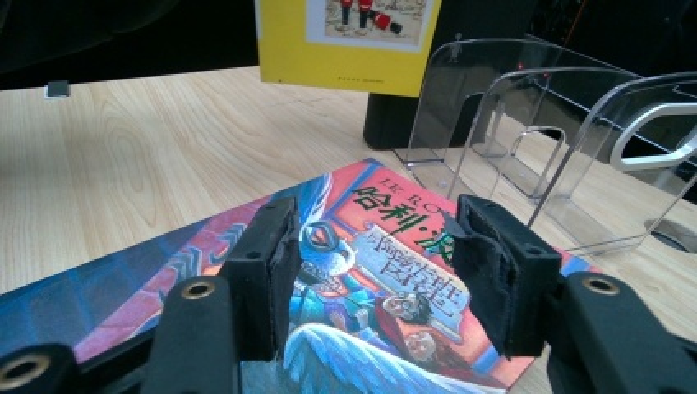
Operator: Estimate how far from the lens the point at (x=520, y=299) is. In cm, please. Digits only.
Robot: 7.3
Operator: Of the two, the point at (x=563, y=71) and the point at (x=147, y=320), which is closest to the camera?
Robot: point at (x=147, y=320)
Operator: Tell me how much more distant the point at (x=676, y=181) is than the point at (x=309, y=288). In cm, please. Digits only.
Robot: 5.7
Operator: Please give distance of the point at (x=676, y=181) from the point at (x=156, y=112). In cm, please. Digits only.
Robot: 47.7
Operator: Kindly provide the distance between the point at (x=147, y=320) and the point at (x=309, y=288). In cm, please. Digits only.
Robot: 7.3
